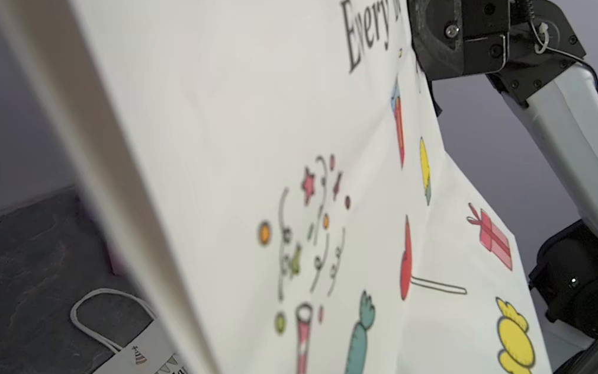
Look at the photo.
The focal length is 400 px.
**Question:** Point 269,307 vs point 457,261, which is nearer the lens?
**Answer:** Point 269,307.

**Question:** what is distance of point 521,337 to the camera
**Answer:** 0.158 metres.

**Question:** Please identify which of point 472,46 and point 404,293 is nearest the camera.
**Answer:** Point 404,293.

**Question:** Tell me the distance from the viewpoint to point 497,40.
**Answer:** 0.213 metres.

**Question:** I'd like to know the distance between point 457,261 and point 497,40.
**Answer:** 0.118 metres.

